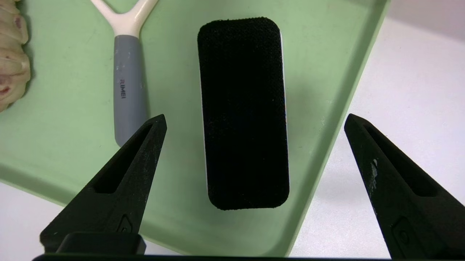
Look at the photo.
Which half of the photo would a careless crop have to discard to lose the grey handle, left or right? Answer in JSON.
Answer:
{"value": "left"}
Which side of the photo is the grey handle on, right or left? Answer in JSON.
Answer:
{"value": "left"}
